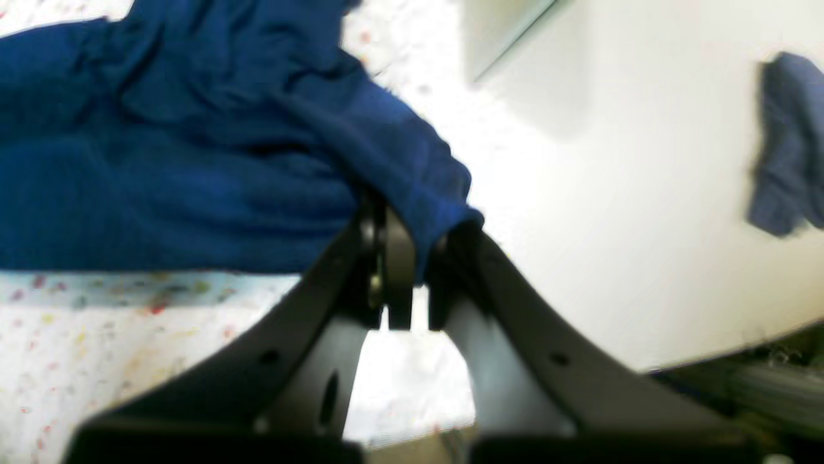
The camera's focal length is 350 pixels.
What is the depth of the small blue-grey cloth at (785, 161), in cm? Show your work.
Physical span ≈ 28.9 cm
Endpoints: (785, 52), (785, 236)
Span in the image = 236 − 52 = 184 px
Depth = focal length × physical span ÷ span in the image = 350 × 28.9 ÷ 184 = 55.0 cm
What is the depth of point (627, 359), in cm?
48.4
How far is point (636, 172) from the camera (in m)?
0.485
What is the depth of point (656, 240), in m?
0.496
